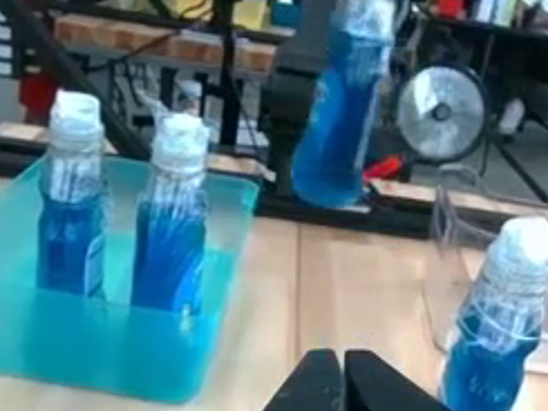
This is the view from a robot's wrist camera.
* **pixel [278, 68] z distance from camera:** 72 centimetres
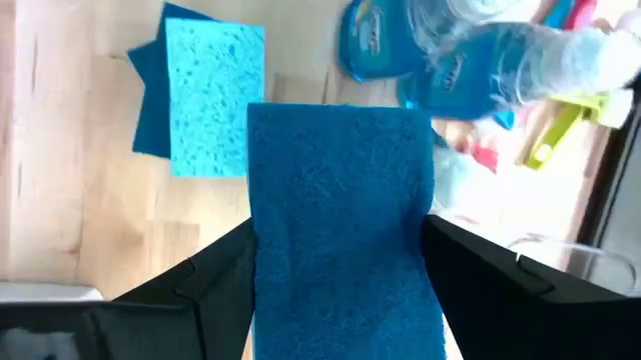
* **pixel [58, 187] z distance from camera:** 24 centimetres
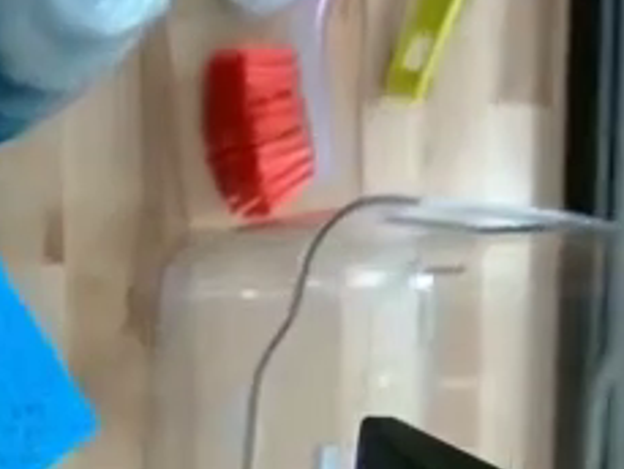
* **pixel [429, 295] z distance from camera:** 44 centimetres
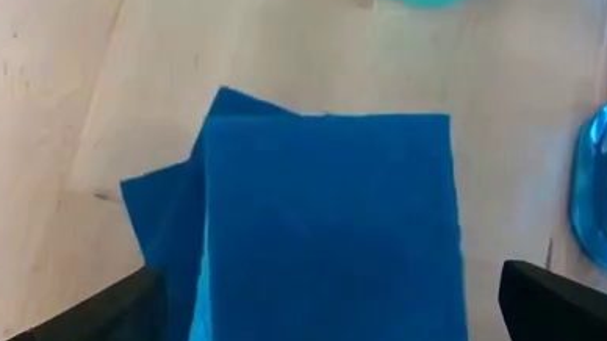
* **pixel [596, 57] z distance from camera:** 20 centimetres
